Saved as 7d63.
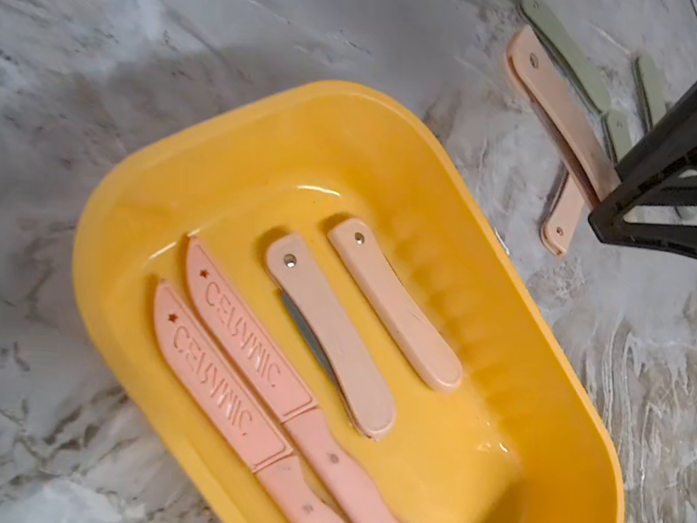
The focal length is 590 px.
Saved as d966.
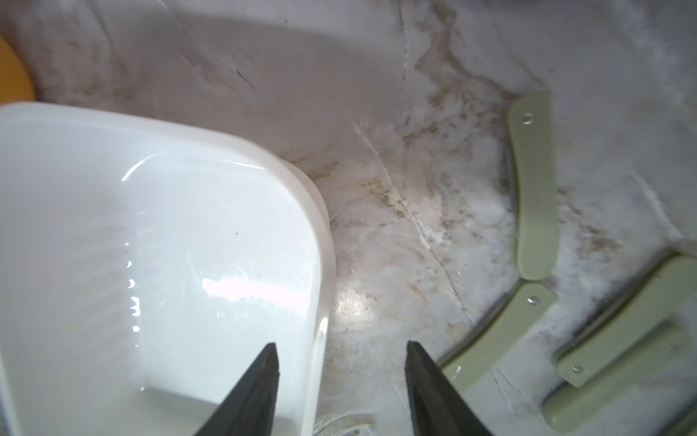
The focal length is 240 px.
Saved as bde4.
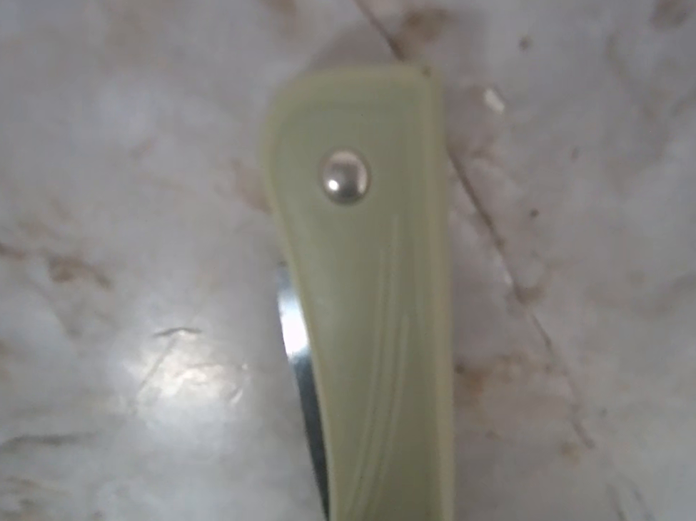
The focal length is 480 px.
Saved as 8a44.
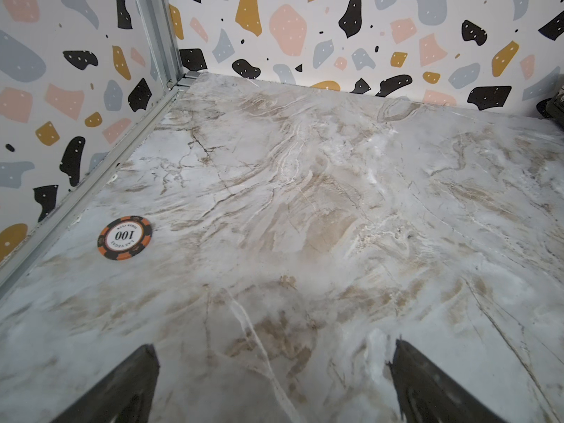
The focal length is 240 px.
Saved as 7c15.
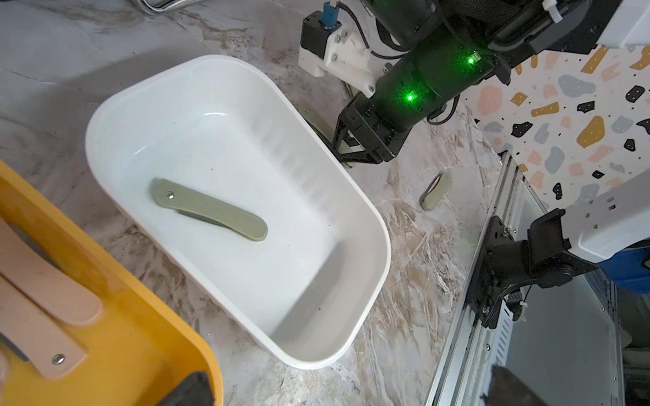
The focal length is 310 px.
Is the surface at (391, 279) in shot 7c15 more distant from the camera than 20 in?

no

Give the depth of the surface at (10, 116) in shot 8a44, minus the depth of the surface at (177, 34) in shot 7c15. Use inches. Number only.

-4.4

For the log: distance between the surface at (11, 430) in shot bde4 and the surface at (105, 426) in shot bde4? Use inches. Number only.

0.6

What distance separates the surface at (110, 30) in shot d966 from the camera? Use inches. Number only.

5.6

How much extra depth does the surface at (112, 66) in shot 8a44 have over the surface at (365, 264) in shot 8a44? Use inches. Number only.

5.0

